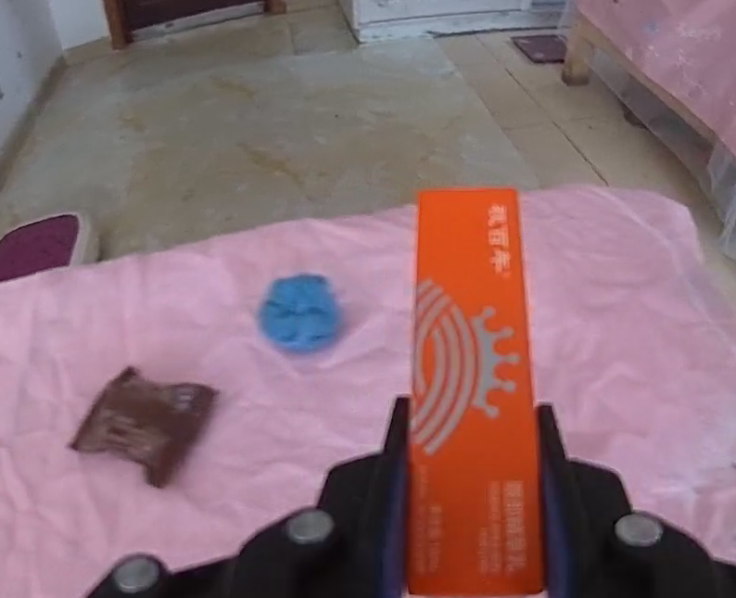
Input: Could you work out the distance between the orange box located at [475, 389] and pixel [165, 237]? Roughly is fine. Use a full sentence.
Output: distance from the orange box located at [475, 389] to pixel [165, 237] is roughly 152 cm
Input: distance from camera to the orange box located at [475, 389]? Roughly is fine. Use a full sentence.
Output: From the look of it, the orange box located at [475, 389] is 10 cm from the camera.
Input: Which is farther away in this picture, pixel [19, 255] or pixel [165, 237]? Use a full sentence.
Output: Out of pixel [19, 255] and pixel [165, 237], the one further from the camera is pixel [165, 237].
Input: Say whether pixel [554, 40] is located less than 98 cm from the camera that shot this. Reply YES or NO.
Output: NO
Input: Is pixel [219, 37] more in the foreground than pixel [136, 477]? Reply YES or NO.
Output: NO
